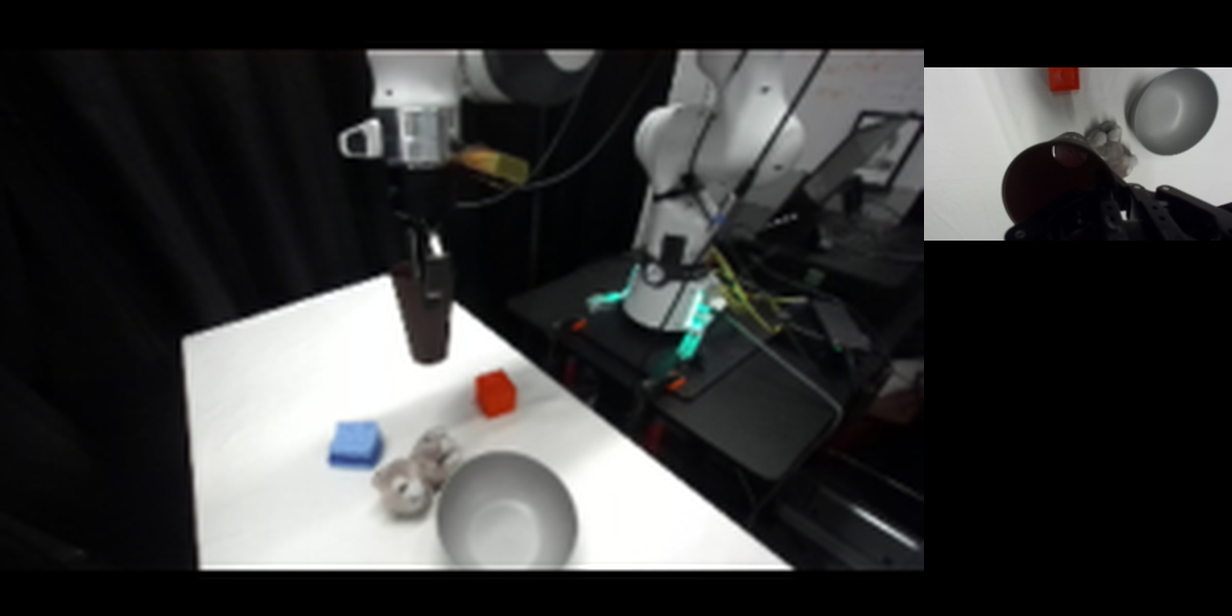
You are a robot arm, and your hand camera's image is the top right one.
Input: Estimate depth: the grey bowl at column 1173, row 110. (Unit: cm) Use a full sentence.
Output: From where the picture was taken, the grey bowl at column 1173, row 110 is about 38.9 centimetres away.
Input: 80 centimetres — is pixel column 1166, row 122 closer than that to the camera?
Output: yes
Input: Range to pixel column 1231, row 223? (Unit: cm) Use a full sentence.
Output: The distance between the lens and pixel column 1231, row 223 is 9.0 centimetres.
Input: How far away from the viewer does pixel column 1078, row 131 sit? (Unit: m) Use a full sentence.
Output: Pixel column 1078, row 131 has a depth from the camera of 0.394 metres.
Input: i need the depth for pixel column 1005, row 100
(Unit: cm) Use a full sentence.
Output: From the lens, pixel column 1005, row 100 is about 35.8 centimetres away.
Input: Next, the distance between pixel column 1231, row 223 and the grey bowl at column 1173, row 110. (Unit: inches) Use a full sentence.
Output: The grey bowl at column 1173, row 110 lies at a distance from pixel column 1231, row 223 of about 14.1 inches.
